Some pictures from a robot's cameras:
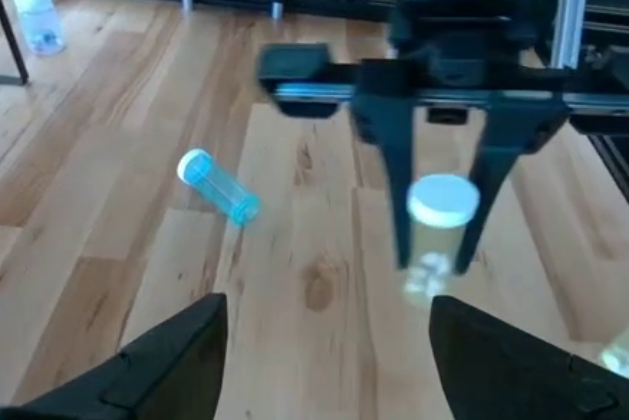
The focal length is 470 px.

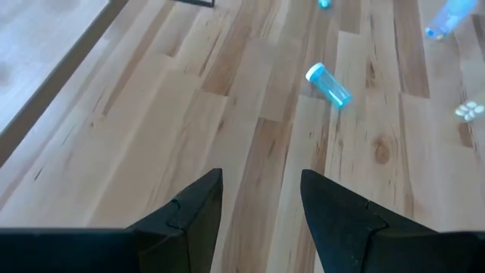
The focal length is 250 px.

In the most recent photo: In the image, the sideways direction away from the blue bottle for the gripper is left.
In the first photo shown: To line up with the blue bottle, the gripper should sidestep left.
